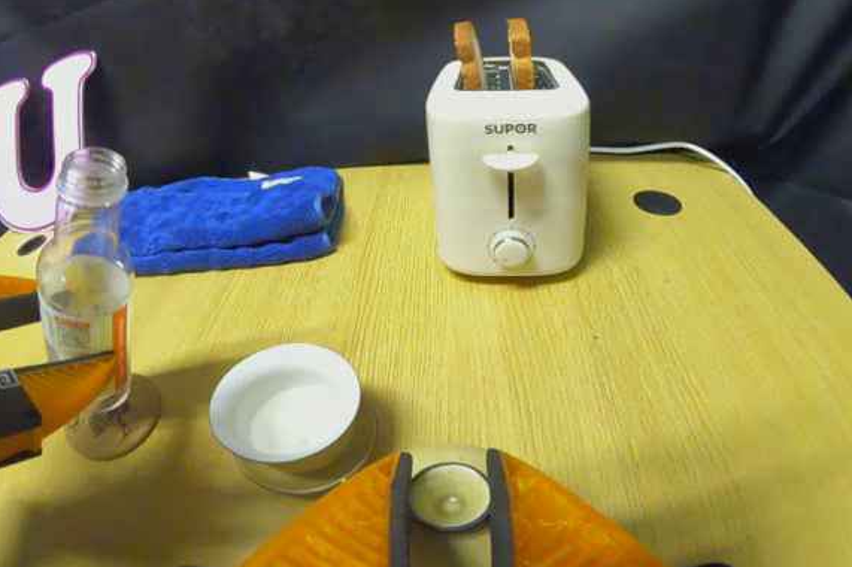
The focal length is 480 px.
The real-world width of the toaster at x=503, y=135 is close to 4.7 inches.
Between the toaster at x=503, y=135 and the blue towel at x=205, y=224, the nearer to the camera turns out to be the toaster.
